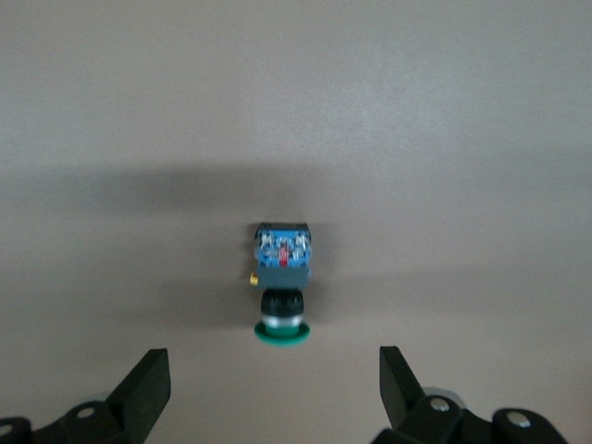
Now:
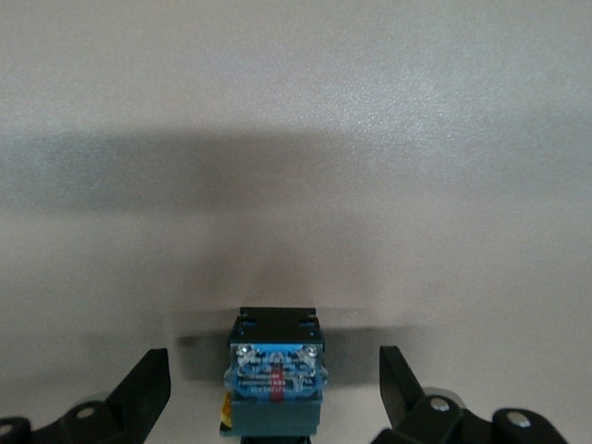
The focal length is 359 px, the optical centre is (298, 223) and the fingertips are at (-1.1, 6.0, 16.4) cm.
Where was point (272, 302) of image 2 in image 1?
[279, 218]
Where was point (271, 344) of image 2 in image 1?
[280, 231]
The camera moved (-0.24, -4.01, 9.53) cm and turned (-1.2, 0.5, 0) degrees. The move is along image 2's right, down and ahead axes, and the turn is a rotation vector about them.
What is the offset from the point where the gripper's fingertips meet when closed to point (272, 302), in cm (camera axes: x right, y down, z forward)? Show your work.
In image 1: (279, 218)
Lens distortion: small
With the camera's turn undone = (279, 218) rotated by (1.2, -0.5, 0) degrees = (276, 210)
Parallax in y = 210 − 302 = -92 px
Pixels from centre = 210 − 223 = -13 px
Depth = (focal length × move down − pixels from centre × move ahead) / parallax = (359 × (-4.01) − (-13) × 9.53) / (-92) = (-1439.59 − (-123.89)) / (-92) = -1315.7 / (-92) = 14.3 cm
Right of the camera = (x − centre x) × depth / focal length = (272 − 298) × 14.3 / 359 = -1.0 cm
Down from the camera = (y − centre y) × depth / focal length = (302 − 223) × 14.3 / 359 = 3.1 cm
From the fingertips = (right, down, depth) − fingertips = (-1.0, 3.1, 14.3) − (-1.1, 6.0, 16.4) = (0.1, -2.9, -2.1) cm
Is that point where the fingertips would close? no
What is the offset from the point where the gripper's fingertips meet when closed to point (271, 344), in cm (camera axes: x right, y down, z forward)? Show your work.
In image 1: (280, 231)
Lens distortion: small
With the camera's turn undone = (280, 231) rotated by (1.2, -0.5, 0) degrees = (277, 223)
Parallax in y = 223 − 344 = -121 px
Pixels from centre = 223 − 223 = 0 px
Depth = (focal length × move down − pixels from centre × move ahead) / parallax = (359 × (-4.01) − 0 × 9.53) / (-121) = (-1439.59 − 0) / (-121) = -1439.59 / (-121) = 11.9 cm
Right of the camera = (x − centre x) × depth / focal length = (271 − 298) × 11.9 / 359 = -0.9 cm
Down from the camera = (y − centre y) × depth / focal length = (344 − 223) × 11.9 / 359 = 4.0 cm
From the fingertips = (right, down, depth) − fingertips = (-0.9, 4.0, 11.9) − (-1.1, 6.0, 16.4) = (0.2, -2.0, -4.5) cm
Is that point where the fingertips would close? no
